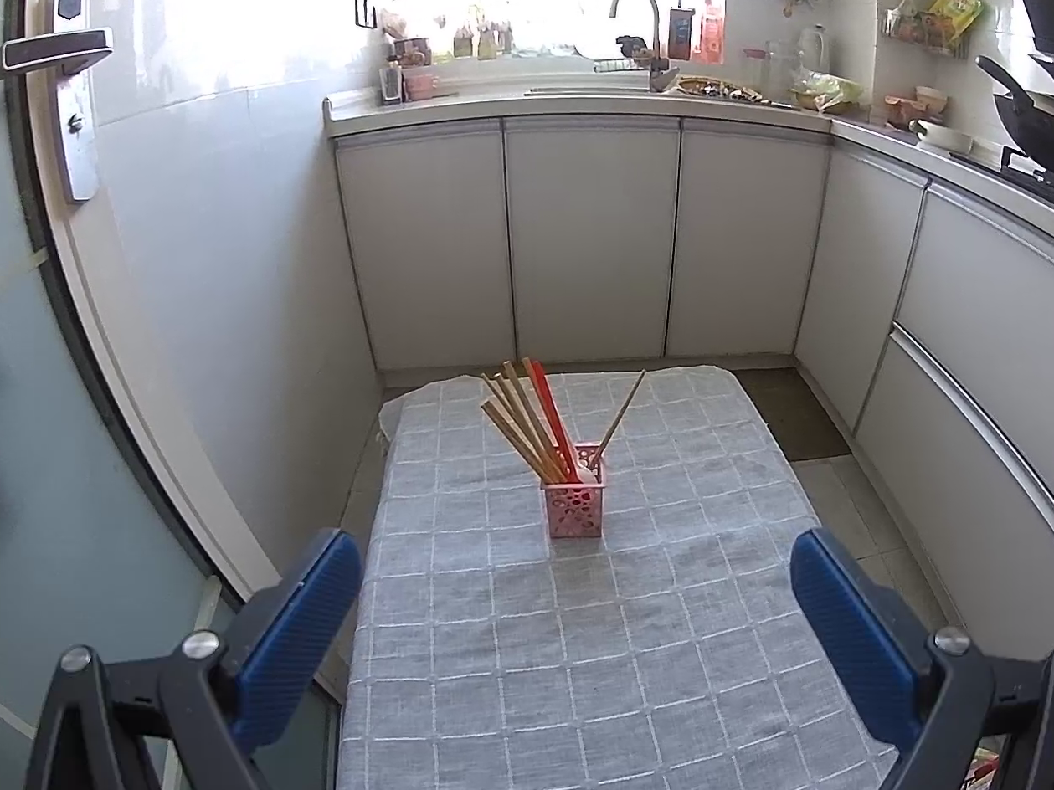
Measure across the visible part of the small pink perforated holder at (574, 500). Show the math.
True size ~ 6.7 cm
Edge pixels: (543, 491), (603, 491)
Size in pixels = 603 - 543 = 60 px
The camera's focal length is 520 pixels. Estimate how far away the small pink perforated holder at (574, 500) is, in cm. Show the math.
Distance from the camera = focal length * true size / size in pixels = 520 * 6.7 / 60 = 58.1 cm
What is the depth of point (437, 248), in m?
1.136
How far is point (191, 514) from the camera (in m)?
0.374
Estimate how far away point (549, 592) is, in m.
0.551
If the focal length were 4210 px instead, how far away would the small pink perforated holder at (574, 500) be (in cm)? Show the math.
Distance from the camera = focal length * true size / size in pixels = 4210 * 6.7 / 60 = 470.1 cm
